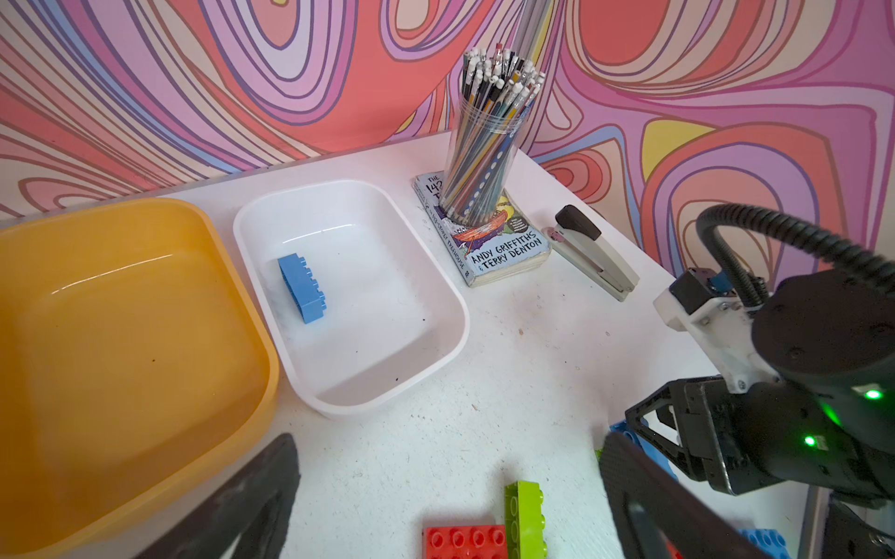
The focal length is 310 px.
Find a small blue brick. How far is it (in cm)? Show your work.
Position in the image: (309, 297)
Edges: (288, 255), (318, 318)
Apparent span = √((318 − 288)² + (318 − 255)²) = 70 px
Actual span ≈ 7.0 cm
Depth = focal length × actual span / apparent span = 310 × 7.0 / 70 = 31.0 cm
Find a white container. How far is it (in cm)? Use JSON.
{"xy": [389, 330], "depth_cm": 34.3}
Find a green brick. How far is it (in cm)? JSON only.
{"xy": [523, 495], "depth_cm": 25.3}
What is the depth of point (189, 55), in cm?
35.1
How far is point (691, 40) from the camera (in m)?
0.455
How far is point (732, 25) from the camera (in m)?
0.419
